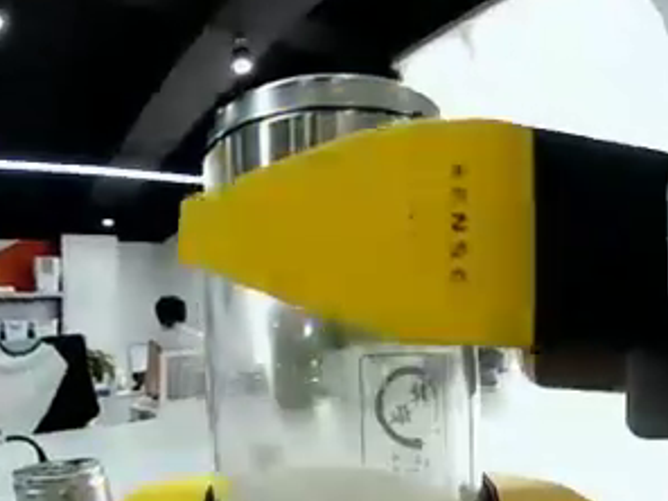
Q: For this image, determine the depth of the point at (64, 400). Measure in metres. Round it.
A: I'd say 1.03 metres.
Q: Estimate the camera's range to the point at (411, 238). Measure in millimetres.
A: The depth is 51 millimetres.
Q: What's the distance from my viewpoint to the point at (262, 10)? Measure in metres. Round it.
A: 2.68 metres, roughly.
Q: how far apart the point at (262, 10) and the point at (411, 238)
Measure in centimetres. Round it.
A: Around 307 centimetres, point to point.
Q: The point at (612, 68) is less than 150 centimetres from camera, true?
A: Nope.
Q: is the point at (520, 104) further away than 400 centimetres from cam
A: Nope.
